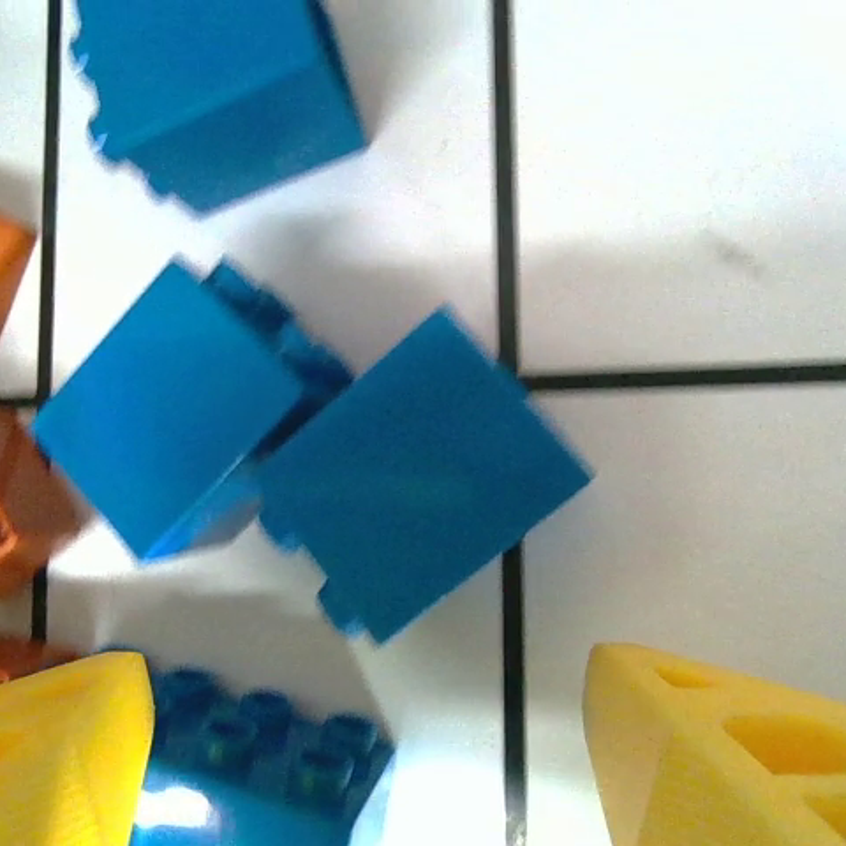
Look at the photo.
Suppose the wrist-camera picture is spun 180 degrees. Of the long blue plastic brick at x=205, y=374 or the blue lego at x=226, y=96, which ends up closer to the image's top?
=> The long blue plastic brick
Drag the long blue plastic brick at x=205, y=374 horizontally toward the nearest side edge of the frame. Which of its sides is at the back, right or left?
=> Right
